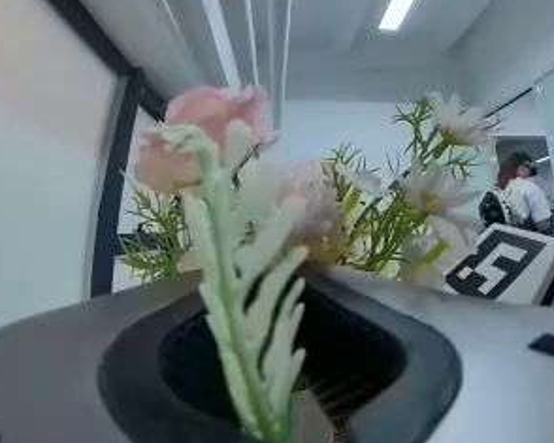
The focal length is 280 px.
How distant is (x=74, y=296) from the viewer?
1149mm

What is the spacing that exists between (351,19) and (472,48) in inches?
73.32

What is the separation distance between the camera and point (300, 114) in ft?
10.915

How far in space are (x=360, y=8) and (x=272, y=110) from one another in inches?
67.77

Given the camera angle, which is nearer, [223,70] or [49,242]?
[49,242]

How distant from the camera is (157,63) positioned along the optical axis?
120.5cm

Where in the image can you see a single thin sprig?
(247, 298)

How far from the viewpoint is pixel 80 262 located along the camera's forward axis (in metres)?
1.175

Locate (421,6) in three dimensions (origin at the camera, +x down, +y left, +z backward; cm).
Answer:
(-237.0, -174.7, -243.9)

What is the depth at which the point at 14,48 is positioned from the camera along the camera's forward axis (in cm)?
58.3

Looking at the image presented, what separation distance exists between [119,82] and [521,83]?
405.8 centimetres

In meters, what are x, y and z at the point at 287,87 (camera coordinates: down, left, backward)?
(-1.692, -0.138, -3.343)

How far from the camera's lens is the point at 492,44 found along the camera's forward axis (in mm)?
2589

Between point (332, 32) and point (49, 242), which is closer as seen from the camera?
point (49, 242)

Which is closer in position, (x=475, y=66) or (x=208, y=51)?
(x=208, y=51)

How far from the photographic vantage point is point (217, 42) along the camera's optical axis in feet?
4.577

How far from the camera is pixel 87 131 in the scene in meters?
1.085

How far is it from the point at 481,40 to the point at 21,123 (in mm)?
4572
